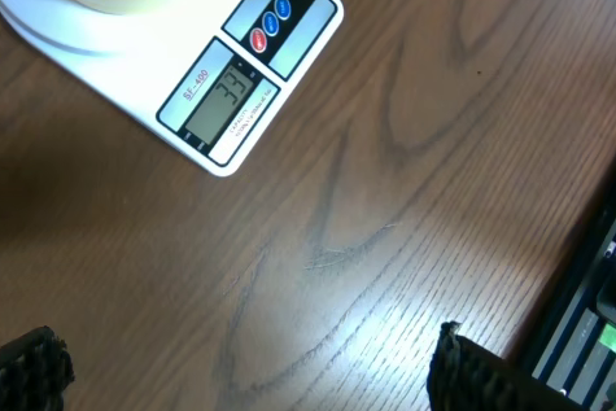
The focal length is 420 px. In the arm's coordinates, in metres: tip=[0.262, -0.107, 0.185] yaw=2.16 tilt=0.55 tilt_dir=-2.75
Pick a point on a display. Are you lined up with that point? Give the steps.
Display: at (234, 84)
Spot straight below the gripper: (217, 281)
Gap right in the picture ≈ 0.008 m
Gap up in the picture ≈ 0.129 m
Picture right, in the arm's axes = (cos(yaw), sin(yaw)) = (cos(2.16), sin(2.16)) = (-0.556, 0.831)
Picture up, in the arm's axes = (-sin(yaw), cos(yaw)) = (-0.831, -0.556)
Move = gap right × picture right + gap up × picture up = 0.008 × (-0.556, 0.831) + 0.129 × (-0.831, -0.556) = (-0.112, -0.065) m
Target = tip + move = (0.262, -0.107) + (-0.112, -0.065) = (0.150, -0.172) m
Length of the move = √((-0.112)² + (-0.065)²) = 0.129 m
Lined up (within 0.02 m)? 0.129 ≥ 0.02, so no
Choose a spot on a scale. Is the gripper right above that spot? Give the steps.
Scale: at (200, 64)
Spot straight below the gripper: (217, 281)
Gap right in the picture ≈ -0.014 m
Gap up in the picture ≈ 0.141 m
Picture right, in the arm's axes = (cos(yaw), sin(yaw)) = (cos(2.16), sin(2.16)) = (-0.556, 0.831)
Picture up, in the arm's axes = (-sin(yaw), cos(yaw)) = (-0.831, -0.556)
Move = gap right × picture right + gap up × picture up = -0.014 × (-0.556, 0.831) + 0.141 × (-0.831, -0.556) = (-0.109, -0.090) m
Target = tip + move = (0.262, -0.107) + (-0.109, -0.090) = (0.153, -0.197) m
Length of the move = √((-0.109)² + (-0.090)²) = 0.141 m
Lined up (within 0.02 m)? 0.141 ≥ 0.02, so no
